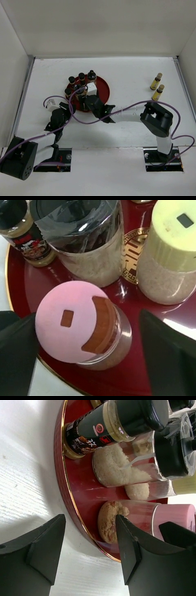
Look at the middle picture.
Query: After going 4 centimetres forward, am I still short of the cream-capped jar @ (182, 245)? Yes or no?
Result: no
Query: Along the gripper's forward direction, how far do the fingertips have left to the black handled lid @ (76, 222), in cm?
Result: 4.1 centimetres
Query: distance left right from fingers to the small dark-capped bottle @ (7, 210), in cm?
Result: 6.2 centimetres left
Query: From the tips of the fingers, how far forward along the approach axis is the small dark-capped bottle @ (7, 210), in cm?
Result: 7.2 centimetres
Query: How far do I shift left or right to line up with the cream-capped jar @ (182, 245), in cm?
Result: 5.4 centimetres right
Query: Determine how far the end effector tips are from the pink-capped jar @ (71, 325). Use cm.
Result: 2.6 centimetres
